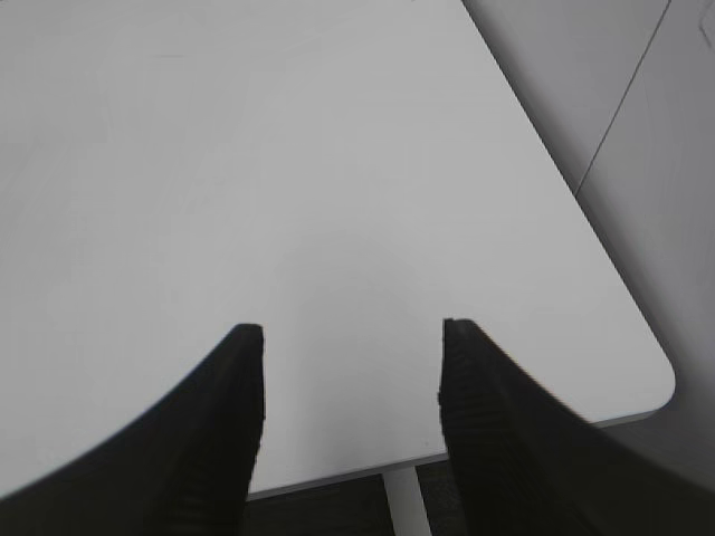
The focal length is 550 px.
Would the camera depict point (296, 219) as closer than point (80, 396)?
No

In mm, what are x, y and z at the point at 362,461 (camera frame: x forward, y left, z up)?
(332, -1, -129)

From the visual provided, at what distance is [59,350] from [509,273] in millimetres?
316

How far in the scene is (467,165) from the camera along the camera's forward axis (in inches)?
18.59

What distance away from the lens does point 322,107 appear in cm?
50.6

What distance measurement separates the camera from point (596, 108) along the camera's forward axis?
438 mm

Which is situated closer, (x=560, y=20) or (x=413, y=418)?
(x=413, y=418)

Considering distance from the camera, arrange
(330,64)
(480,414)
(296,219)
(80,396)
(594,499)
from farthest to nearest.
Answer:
(330,64) > (296,219) > (80,396) > (480,414) > (594,499)

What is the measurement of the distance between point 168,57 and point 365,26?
8.00 inches

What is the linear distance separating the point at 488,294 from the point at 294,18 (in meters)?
0.368

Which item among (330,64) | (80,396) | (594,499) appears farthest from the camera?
(330,64)

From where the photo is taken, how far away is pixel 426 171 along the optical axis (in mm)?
467

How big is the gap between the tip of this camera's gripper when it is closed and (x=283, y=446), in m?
0.238

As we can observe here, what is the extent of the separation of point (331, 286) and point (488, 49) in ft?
1.052

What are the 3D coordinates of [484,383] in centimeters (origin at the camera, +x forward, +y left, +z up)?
(9.1, -2.0, -2.2)

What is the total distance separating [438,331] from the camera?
38.2 centimetres

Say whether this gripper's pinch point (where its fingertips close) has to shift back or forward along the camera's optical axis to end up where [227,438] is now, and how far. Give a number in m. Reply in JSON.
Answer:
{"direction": "back", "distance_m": 0.031}

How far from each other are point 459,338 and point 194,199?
369mm

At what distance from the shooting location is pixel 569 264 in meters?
0.417

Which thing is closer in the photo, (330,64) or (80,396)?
(80,396)

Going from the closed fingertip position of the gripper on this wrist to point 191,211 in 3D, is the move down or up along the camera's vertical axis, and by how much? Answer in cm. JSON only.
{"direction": "up", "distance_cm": 5.4}

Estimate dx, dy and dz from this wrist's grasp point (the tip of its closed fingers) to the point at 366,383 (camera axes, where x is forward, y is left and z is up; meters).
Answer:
(0.238, -0.006, -0.063)

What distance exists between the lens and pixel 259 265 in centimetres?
40.6

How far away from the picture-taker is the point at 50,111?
0.484 m

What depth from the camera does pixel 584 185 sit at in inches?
18.59

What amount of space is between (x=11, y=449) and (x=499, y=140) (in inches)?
16.86

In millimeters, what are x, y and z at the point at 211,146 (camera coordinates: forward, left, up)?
(471, 127, 87)
